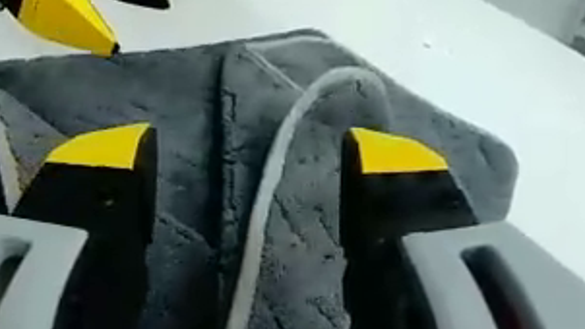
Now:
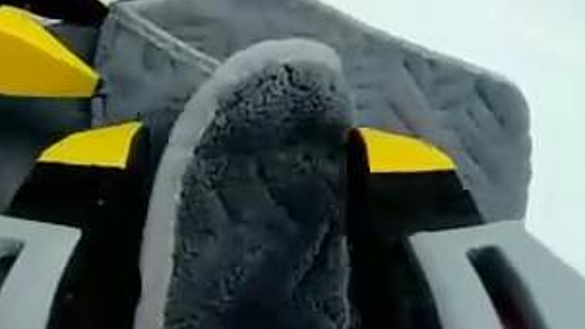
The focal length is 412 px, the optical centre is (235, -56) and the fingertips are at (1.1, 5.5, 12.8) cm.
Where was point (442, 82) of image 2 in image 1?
[455, 136]
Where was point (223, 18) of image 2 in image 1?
[307, 67]
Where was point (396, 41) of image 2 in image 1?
[430, 105]
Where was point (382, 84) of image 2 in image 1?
[410, 130]
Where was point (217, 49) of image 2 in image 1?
[301, 83]
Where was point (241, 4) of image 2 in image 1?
[324, 61]
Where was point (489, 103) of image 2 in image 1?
[486, 156]
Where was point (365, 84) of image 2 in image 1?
[401, 127]
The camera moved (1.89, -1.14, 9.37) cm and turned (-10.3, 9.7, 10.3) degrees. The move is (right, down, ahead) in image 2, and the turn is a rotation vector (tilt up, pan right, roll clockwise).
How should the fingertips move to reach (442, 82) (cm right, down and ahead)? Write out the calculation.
In image 1: (455, 136)
Lens distortion: too large to triangulate
Depth ≈ 20.5 cm
Right of the camera ≈ 11.9 cm
Down from the camera ≈ 7.9 cm
From the fingertips = (right, down, depth) - fingertips = (11.9, 7.9, 20.5) - (1.1, 5.5, 12.8) = (10.8, 2.4, 7.7) cm
Would closing now pinch that exact spot? no
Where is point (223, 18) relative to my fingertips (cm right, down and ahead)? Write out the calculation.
In image 1: (307, 67)
Lens distortion: too large to triangulate
Depth ≈ 24.6 cm
Right of the camera = (x - centre x) · depth / focal length = (223 - 235) · 24.6 / 412 = -0.7 cm
Down from the camera = (y - centre y) · depth / focal length = (18 - (-56)) · 24.6 / 412 = 4.4 cm
From the fingertips = (right, down, depth) - fingertips = (-0.7, 4.4, 24.6) - (1.1, 5.5, 12.8) = (-1.8, -1.1, 11.8) cm
Would closing now pinch that exact spot? no
